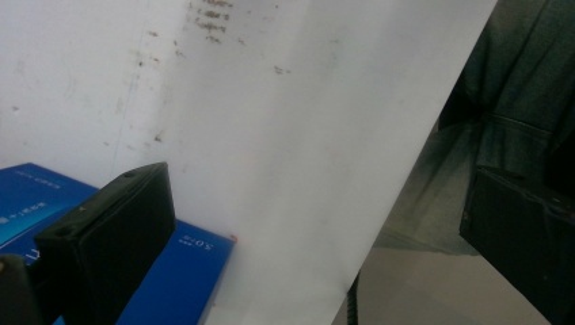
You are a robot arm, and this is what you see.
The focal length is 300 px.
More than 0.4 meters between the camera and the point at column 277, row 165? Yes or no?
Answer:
no
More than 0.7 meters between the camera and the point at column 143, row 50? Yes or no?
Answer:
no
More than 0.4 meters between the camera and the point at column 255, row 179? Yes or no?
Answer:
no
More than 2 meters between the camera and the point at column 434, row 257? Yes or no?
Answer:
no
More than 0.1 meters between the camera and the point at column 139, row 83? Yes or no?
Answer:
yes
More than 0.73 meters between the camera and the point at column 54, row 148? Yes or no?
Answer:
no
